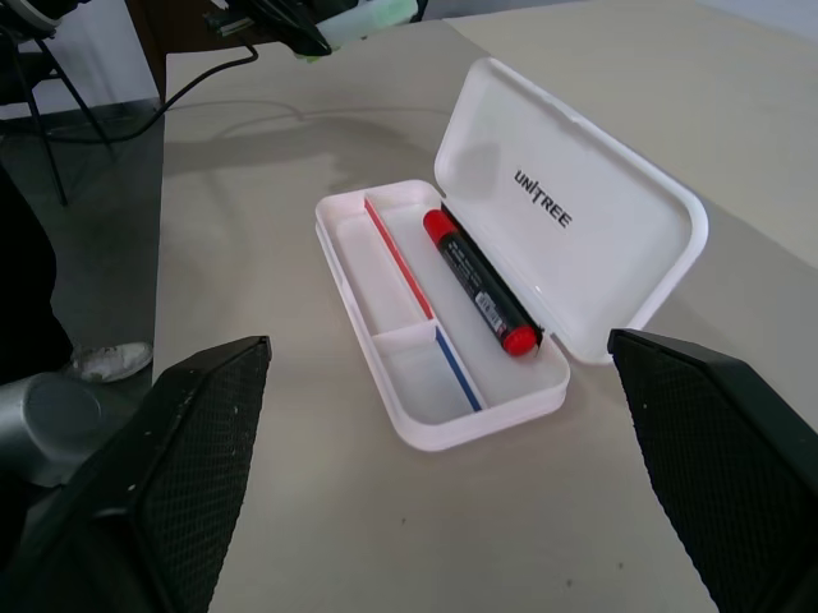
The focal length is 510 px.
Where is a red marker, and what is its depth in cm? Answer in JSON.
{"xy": [504, 318], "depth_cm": 25.8}
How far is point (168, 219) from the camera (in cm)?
38.0
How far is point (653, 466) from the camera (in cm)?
8.6
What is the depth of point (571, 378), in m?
0.251
